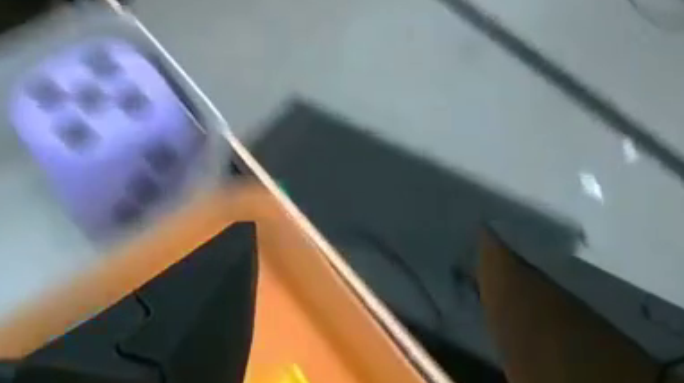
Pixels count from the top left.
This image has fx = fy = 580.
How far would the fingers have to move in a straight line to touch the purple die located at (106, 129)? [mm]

216

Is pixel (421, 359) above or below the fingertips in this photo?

below

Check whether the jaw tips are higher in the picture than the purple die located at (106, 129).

no

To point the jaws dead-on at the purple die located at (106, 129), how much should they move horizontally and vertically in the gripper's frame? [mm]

left: 114 / down: 40

